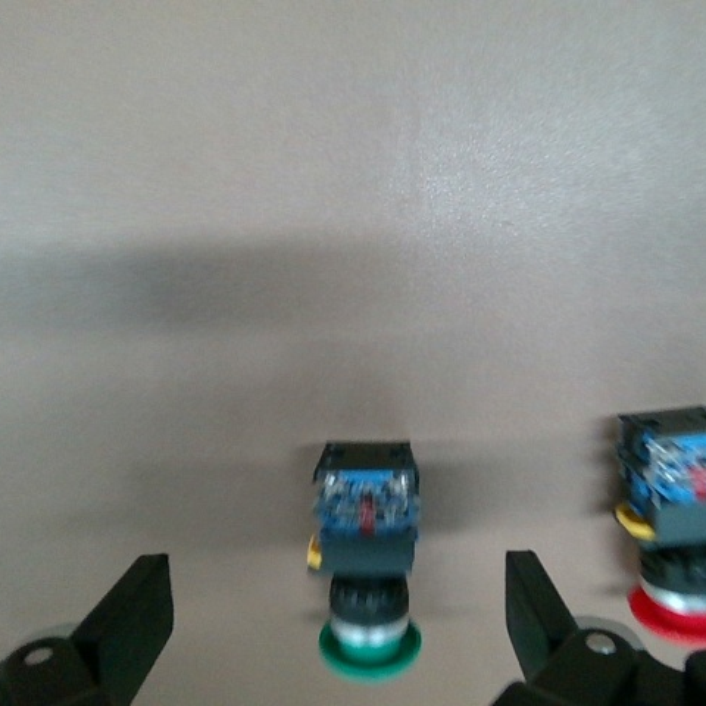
<question>Is the red-capped button at x=684, y=547 sitting left or right of the fingertips?</question>
<answer>Right</answer>
<question>Aligning with the green-capped button at x=369, y=593. Lateral correction? Vertical correction (inches)? A rough figure will do.</question>
<answer>Right 0in and down 1in</answer>
<question>How much more forward travel do the fingers need to be level with the red-capped button at x=684, y=547 (inches)? A rough figure will do.</question>
<answer>1in</answer>
